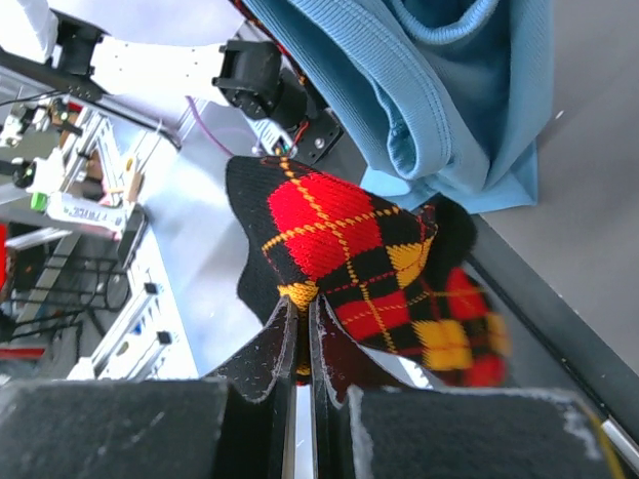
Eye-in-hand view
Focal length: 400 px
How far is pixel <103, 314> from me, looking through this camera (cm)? Approximately 275 cm.
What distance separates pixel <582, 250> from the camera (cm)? Maybe 36 cm.
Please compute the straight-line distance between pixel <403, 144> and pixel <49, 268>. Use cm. That's roughly 325 cm.
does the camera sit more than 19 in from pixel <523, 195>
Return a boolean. False
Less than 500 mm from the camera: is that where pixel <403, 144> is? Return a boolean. True
